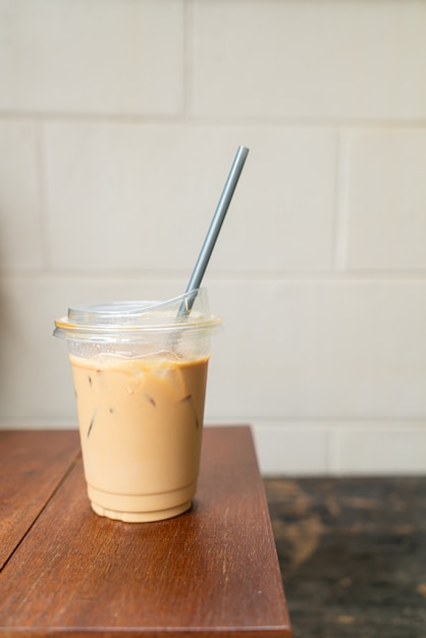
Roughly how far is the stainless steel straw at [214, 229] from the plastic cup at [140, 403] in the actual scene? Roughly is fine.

5 in

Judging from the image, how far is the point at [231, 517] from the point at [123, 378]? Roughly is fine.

4 in

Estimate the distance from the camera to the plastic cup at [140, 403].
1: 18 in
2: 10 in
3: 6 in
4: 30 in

1

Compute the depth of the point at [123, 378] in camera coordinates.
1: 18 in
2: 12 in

1

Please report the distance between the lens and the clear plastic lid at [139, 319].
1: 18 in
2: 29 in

1

